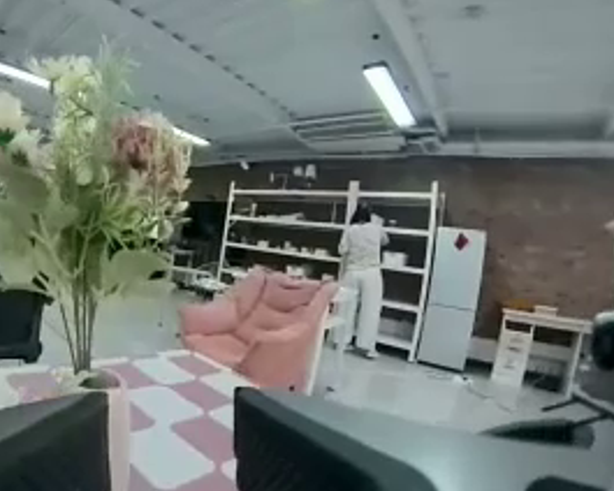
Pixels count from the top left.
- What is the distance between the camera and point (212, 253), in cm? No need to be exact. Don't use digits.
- Five hundred five centimetres.
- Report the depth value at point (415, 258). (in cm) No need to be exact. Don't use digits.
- Four hundred forty-three centimetres.
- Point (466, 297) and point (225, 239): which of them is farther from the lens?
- Point (225, 239).
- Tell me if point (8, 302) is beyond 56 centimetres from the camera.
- Yes.
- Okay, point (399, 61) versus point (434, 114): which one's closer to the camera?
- Point (399, 61).
